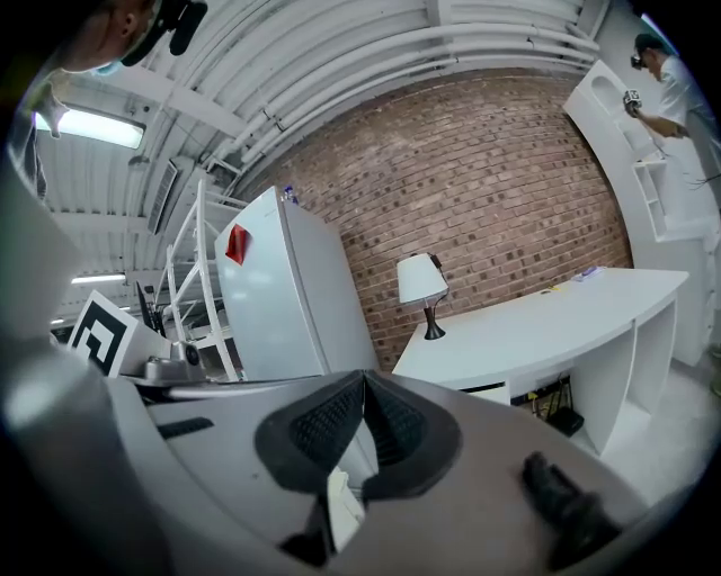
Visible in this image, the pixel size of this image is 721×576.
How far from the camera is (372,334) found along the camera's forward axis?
3.703 ft

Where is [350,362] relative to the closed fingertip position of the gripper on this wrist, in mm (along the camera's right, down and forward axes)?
(-53, 310, 643)

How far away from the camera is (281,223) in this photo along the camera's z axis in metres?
0.567

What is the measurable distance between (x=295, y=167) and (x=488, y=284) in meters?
1.754

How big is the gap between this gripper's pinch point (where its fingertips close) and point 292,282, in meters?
0.514

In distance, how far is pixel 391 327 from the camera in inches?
42.56

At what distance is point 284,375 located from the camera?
23.77 inches

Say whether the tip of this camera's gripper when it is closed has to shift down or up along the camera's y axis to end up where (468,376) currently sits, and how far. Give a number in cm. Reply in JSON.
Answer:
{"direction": "down", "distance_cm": 18.5}

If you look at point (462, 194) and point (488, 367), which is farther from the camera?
point (462, 194)

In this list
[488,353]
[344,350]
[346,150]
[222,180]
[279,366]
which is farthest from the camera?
[222,180]

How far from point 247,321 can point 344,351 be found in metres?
0.453

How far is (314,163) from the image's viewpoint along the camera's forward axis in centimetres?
121.6

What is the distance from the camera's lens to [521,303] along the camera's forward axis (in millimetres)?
674

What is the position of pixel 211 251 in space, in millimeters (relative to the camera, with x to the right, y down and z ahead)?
(-1540, -339, 1366)

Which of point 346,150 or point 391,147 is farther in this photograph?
point 346,150

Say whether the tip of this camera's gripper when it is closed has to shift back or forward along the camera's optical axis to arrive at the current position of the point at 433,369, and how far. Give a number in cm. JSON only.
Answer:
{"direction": "forward", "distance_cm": 36.1}

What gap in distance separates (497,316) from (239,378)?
52.00 inches

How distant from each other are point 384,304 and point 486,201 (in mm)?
908

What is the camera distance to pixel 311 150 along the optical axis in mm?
1224

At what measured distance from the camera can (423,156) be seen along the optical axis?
941mm

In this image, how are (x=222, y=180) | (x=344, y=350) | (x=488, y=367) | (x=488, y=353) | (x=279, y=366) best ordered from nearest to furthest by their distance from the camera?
(x=488, y=367)
(x=488, y=353)
(x=279, y=366)
(x=344, y=350)
(x=222, y=180)

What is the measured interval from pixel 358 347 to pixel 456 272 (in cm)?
70.5

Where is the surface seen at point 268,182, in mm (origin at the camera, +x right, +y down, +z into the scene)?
(-940, -1013, 1410)

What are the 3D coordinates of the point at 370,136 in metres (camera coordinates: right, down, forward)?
(0.048, -1.122, 1.047)

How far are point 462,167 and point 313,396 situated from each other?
51.36 inches

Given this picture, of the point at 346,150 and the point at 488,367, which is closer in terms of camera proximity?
the point at 488,367

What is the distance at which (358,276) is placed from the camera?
3.737 feet
